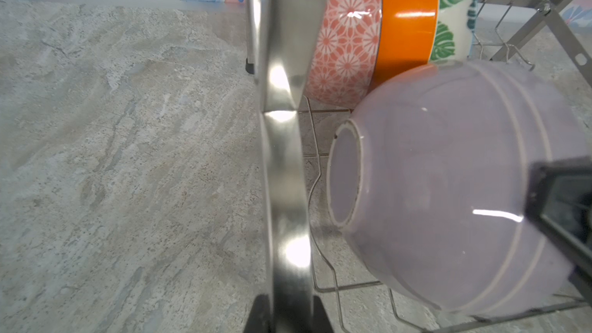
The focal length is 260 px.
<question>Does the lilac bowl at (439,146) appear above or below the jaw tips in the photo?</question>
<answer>Above</answer>
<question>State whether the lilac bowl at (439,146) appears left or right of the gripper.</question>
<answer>Right</answer>
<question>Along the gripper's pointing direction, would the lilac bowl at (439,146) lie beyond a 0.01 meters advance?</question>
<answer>Yes</answer>
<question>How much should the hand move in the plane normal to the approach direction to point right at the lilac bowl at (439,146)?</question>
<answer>0.055 meters right and 0.049 meters up</answer>
